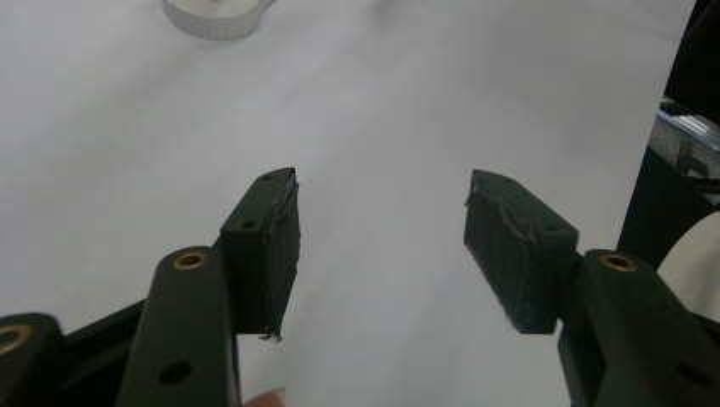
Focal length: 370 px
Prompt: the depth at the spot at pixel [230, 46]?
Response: 0.224 meters

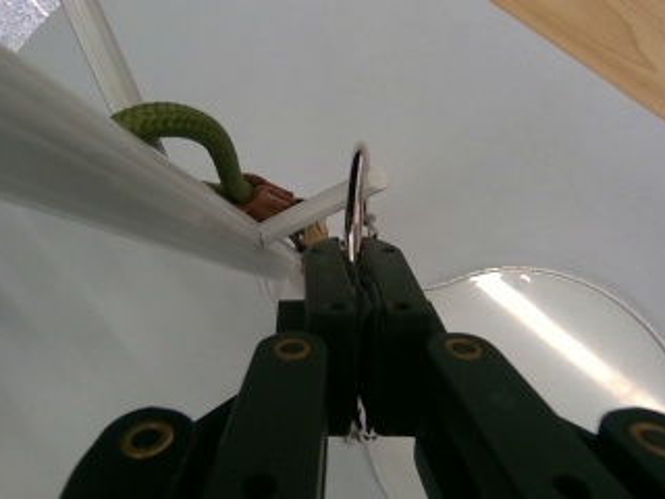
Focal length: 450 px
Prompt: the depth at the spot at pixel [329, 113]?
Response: 0.304 meters

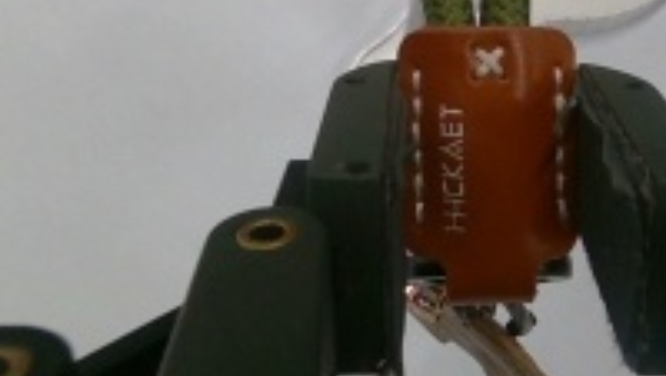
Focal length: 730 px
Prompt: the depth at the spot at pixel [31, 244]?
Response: 0.302 meters

